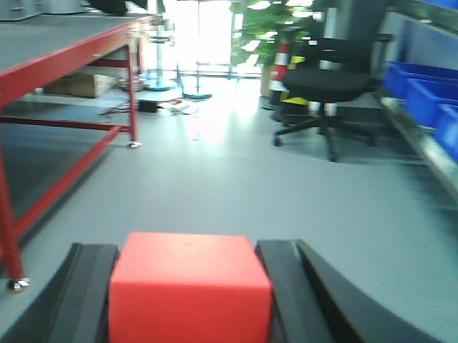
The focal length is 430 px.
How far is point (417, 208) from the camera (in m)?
2.04
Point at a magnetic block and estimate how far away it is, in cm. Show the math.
Pixel: (191, 295)
Opposite edges: (109, 303), (271, 303)
Span in the image = 271 - 109 = 162 px
Physical span ≈ 3.3 cm
Distance from the camera = focal length * physical span / span in the image = 430 * 3.3 / 162 = 8.8 cm
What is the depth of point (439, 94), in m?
2.28
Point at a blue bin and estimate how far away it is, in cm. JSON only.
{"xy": [447, 129], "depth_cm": 177.0}
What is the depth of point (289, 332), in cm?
7.8
